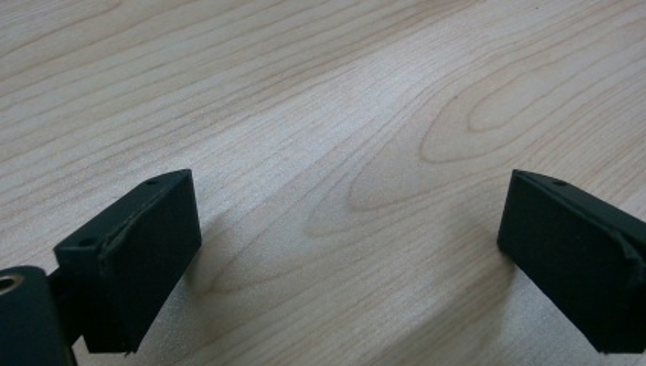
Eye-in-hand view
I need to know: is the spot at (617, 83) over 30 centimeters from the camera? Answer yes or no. No.
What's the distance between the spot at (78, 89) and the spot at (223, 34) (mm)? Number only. 65
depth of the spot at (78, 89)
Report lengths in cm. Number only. 13.6
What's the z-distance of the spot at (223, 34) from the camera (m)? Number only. 0.154
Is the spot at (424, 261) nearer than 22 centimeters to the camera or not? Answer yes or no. Yes.
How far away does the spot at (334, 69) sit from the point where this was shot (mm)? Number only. 148
